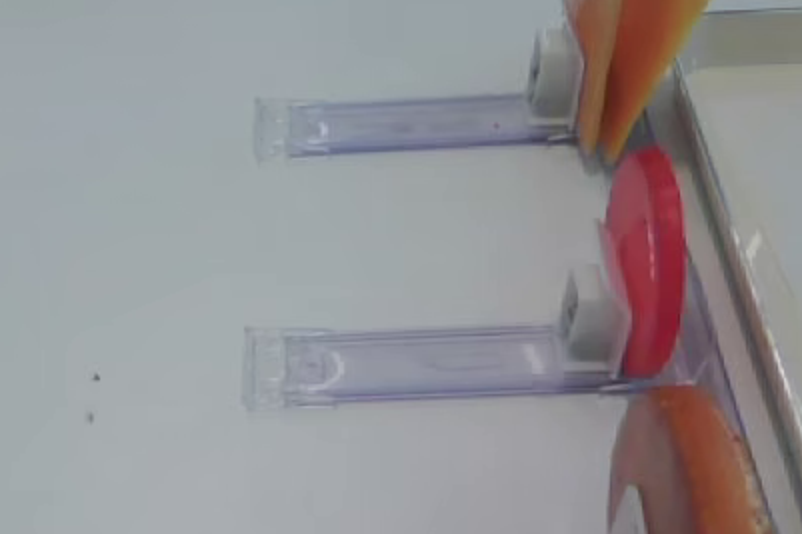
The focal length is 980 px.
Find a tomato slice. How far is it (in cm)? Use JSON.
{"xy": [645, 233], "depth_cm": 33.9}
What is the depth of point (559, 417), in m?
0.378
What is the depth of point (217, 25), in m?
0.542
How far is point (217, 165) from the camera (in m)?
0.473
